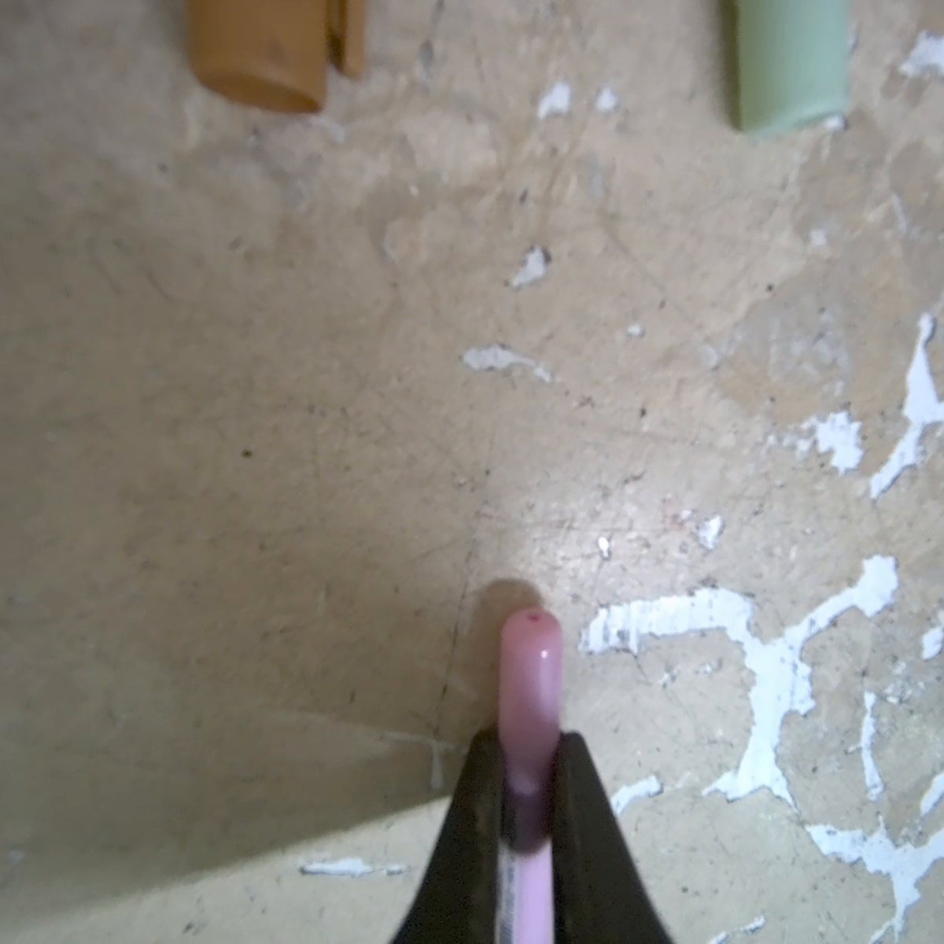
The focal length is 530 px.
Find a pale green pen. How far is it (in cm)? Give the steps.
Location: (793, 34)
Edges: (738, 68), (847, 68)
Span in pixels = 847 - 738 = 109 px
Actual span ≈ 1.3 cm
Distance = focal length × actual span / span in pixels = 530 × 1.3 / 109 = 6.3 cm
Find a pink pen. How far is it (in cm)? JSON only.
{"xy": [531, 631], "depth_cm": 8.2}
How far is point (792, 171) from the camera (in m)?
0.081
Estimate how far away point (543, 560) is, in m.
0.088
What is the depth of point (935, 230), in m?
0.091
